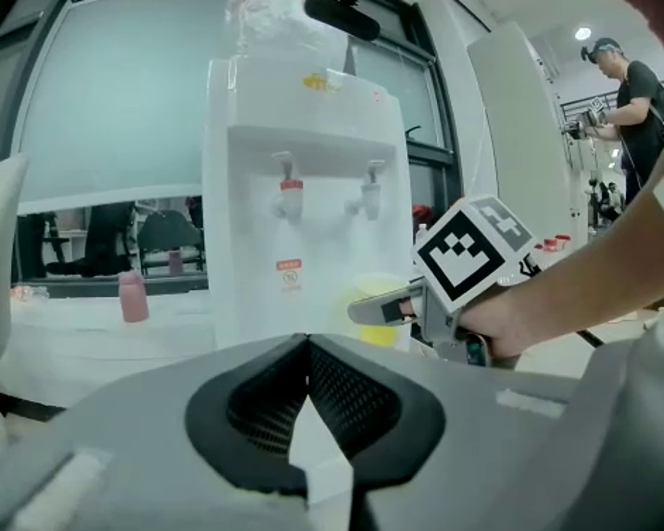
nearer the camera? point (343, 35) or point (412, 123)
Answer: Point (343, 35) is closer to the camera.
camera to the cup at (378, 334) distance pls
Answer: Estimated at 0.310m.
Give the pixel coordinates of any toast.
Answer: The camera can't see the toast from here.
Which object has the greater depth, the dispenser or point (130, 173)?
Answer: Point (130, 173), by depth.
Which is nearer to the camera, would you say: point (189, 113) or point (323, 110)?
Answer: point (323, 110)
